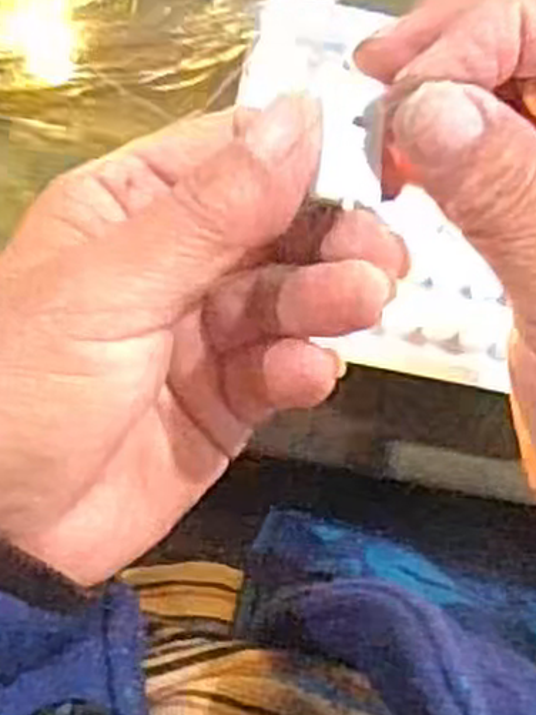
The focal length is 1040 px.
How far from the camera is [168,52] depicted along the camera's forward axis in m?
0.332

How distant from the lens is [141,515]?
24.4cm

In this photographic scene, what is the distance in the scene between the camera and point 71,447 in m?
0.215

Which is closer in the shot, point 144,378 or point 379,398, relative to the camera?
point 144,378

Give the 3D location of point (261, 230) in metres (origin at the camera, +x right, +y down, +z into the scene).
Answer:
(-0.002, -0.025, 0.219)

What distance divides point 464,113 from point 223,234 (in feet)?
0.174

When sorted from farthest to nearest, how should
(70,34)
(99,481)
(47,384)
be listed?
(70,34) > (99,481) > (47,384)

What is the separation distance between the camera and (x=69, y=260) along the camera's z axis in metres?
0.216

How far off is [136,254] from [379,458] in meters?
0.160

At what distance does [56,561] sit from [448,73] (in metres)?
0.130

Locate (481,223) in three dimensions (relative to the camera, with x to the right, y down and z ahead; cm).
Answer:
(4.3, -2.6, 22.2)

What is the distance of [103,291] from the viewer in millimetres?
211

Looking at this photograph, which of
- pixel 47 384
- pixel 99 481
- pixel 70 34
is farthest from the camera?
pixel 70 34

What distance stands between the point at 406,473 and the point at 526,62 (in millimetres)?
161

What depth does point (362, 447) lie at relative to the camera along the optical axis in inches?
13.74

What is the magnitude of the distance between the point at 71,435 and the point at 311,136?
0.077 metres

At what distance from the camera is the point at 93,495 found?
0.759ft

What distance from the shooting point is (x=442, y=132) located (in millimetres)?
219

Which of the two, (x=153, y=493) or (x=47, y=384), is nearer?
(x=47, y=384)

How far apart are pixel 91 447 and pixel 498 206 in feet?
0.314

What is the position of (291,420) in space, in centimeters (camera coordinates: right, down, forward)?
(0.7, 2.1, 34.6)

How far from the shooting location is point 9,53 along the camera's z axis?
1.051 feet
